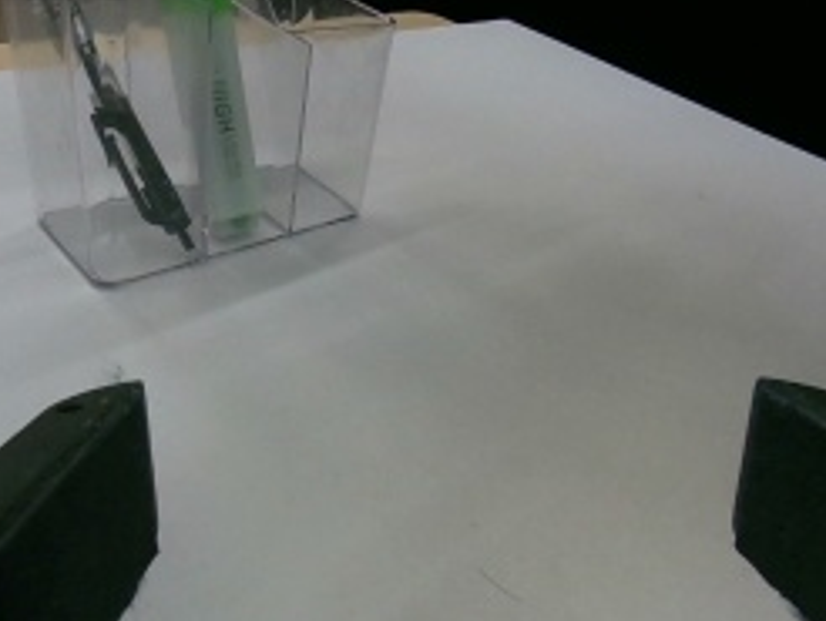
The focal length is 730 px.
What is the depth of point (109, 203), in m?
0.245
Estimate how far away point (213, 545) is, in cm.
19.2
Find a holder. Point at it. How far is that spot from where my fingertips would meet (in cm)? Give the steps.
Where the fingertips would meet: pixel (452, 414), depth ≈ 11.4 cm
Holder: pixel (203, 78), depth ≈ 23.6 cm
Ahead = object depth − fingertip depth = 23.6 − 11.4 = 12.2 cm
Right of the fingertips ≈ -7.0 cm
Down from the fingertips ≈ -10.1 cm
Straight-line distance = √(ahead² + right² + down²) = √(12.2² + (-7.0)² + (-10.1)²) = 17.3 cm
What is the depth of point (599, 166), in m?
0.438
